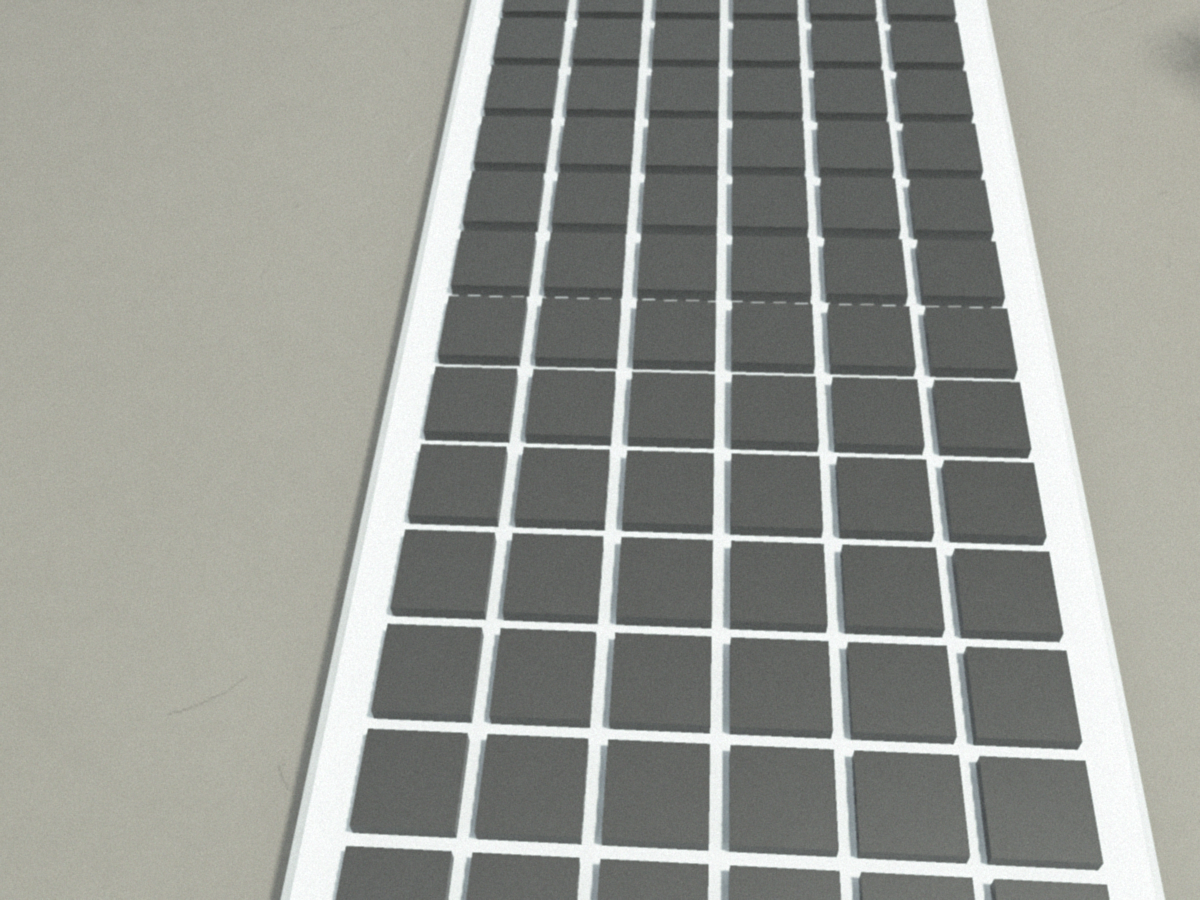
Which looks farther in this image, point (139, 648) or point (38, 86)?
point (38, 86)

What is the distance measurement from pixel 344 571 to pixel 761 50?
0.525 feet

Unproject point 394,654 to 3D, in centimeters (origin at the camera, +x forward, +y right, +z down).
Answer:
(21.5, -3.4, 3.4)

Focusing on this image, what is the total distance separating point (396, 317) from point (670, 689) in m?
0.12

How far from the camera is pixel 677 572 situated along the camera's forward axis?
0.22 m

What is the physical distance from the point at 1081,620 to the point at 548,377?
0.343 feet

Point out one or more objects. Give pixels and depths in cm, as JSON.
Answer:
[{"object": "keyboard", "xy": [725, 489], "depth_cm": 23.6}]

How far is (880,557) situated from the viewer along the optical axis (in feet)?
0.73

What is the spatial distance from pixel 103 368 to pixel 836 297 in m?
0.15

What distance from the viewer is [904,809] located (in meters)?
0.20

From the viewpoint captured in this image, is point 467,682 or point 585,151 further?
point 585,151

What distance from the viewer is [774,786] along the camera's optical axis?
0.651 feet

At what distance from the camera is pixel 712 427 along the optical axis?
0.24 m

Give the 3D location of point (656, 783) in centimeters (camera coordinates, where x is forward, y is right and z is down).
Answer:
(19.9, 0.9, 5.1)

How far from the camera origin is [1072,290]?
0.928ft

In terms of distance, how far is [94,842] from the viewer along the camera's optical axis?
21.4cm

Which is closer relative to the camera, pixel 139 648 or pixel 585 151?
pixel 139 648

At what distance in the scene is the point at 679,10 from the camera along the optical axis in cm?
32.2
